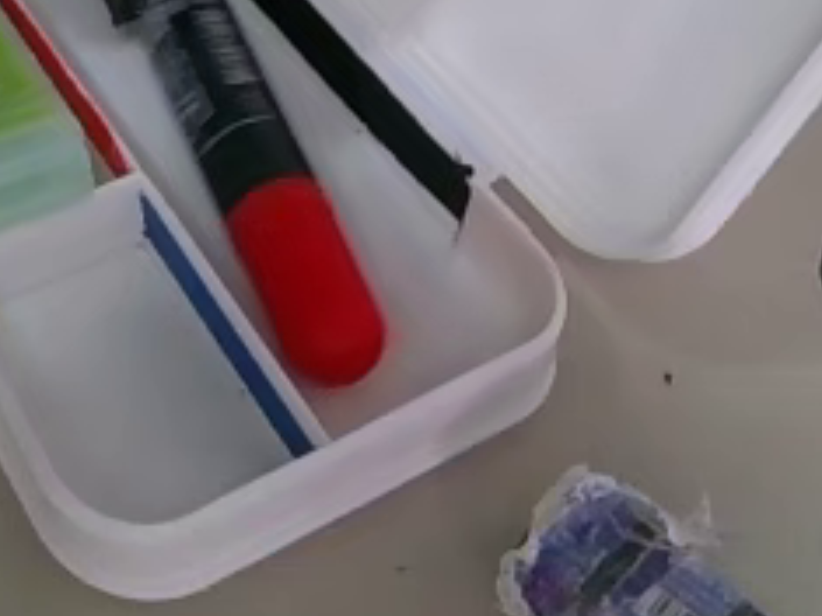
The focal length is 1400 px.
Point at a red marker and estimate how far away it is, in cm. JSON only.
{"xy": [288, 236], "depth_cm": 22.4}
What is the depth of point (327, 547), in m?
0.205
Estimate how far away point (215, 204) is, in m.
0.249
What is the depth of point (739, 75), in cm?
20.4
